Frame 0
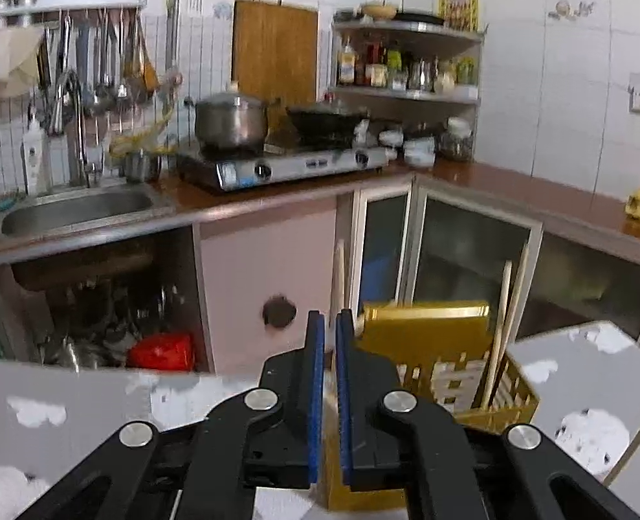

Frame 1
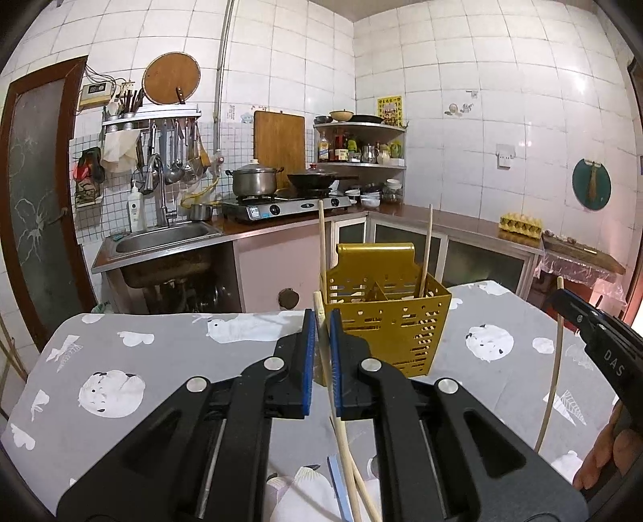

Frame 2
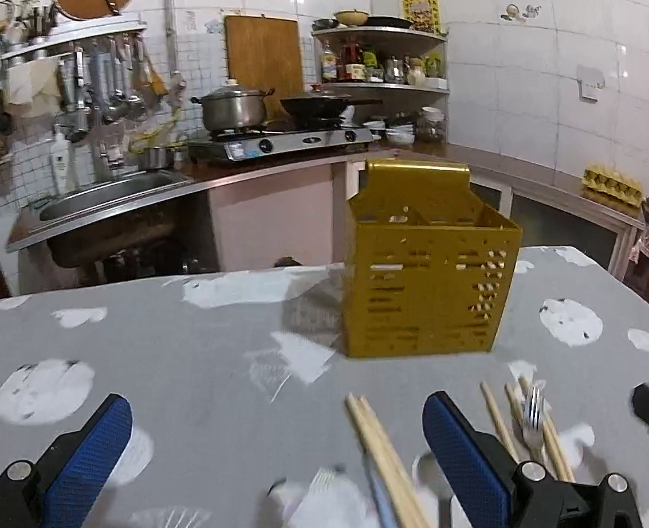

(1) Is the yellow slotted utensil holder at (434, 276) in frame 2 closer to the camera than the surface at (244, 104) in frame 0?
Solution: yes
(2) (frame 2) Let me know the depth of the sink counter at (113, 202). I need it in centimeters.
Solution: 84.5 cm
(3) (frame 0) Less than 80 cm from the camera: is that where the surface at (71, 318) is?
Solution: no
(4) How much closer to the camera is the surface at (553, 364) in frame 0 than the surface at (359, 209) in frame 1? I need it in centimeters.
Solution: 114.4 cm
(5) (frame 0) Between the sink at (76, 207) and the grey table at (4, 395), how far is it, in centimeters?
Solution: 79.2 cm
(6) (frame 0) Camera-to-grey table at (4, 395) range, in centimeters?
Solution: 34.4 cm
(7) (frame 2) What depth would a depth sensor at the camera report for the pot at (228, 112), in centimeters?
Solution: 117.1 cm
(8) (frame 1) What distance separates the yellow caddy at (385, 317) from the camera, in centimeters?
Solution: 26.1 cm
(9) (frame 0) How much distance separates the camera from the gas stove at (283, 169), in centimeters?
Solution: 120.7 cm
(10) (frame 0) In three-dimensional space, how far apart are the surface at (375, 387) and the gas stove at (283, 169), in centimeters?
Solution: 116.6 cm
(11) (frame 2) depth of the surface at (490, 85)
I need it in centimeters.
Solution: 159.7 cm
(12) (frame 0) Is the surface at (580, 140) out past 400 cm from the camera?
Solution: no
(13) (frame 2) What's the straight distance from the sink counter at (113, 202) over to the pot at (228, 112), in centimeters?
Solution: 55.4 cm
